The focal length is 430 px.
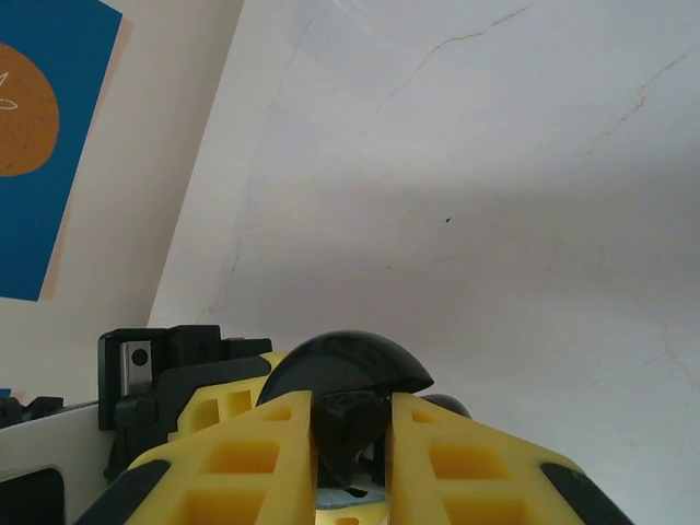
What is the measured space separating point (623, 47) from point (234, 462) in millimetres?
268

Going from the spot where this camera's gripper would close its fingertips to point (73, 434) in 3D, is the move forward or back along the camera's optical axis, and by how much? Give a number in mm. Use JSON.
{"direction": "forward", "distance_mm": 47}

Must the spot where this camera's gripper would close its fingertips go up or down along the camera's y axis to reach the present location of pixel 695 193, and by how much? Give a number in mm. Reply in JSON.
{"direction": "up", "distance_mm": 64}

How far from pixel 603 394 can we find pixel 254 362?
0.17m

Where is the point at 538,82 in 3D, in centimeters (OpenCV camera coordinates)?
(11.5, -10.7, 25.5)

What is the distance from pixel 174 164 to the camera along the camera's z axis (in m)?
0.67

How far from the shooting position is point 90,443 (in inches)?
5.65

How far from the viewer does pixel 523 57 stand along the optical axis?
0.873ft

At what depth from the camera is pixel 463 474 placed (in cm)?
7.1

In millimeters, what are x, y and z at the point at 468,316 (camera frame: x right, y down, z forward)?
(73, 33, 255)

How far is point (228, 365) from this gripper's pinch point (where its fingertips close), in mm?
51

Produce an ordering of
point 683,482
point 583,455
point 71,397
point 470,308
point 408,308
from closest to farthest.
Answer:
point 683,482 < point 583,455 < point 470,308 < point 408,308 < point 71,397

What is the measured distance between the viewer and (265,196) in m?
0.45

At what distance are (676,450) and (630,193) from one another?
0.12 meters

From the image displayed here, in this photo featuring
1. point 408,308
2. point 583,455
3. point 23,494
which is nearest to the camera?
point 23,494

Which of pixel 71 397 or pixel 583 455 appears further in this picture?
pixel 71 397

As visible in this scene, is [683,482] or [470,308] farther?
[470,308]

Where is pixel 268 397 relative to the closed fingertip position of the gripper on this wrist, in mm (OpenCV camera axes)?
(-20, -2, 7)

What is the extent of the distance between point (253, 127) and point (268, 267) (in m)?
0.19

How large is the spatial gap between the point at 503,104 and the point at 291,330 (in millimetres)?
240

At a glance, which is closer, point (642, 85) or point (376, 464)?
point (376, 464)

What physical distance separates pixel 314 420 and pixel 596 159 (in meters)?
0.21

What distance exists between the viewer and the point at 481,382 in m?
0.24

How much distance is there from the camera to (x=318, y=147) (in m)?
0.40

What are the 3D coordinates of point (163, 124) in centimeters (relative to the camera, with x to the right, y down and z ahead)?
(-27.8, -20.8, 64.8)

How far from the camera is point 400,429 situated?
0.243ft

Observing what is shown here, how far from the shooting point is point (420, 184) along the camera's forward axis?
0.995 feet
